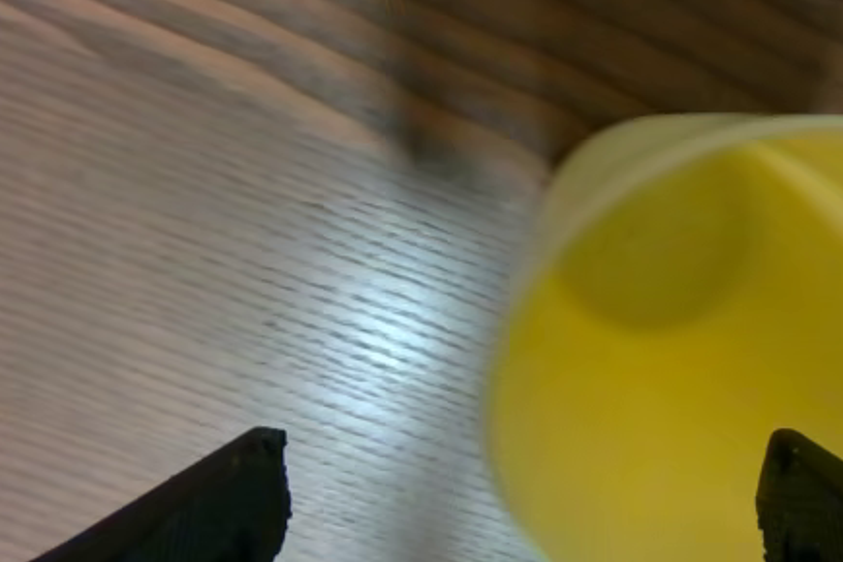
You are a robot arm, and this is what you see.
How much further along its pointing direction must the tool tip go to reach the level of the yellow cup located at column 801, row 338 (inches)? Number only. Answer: 1.3
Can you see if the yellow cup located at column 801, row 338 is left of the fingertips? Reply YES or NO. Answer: NO
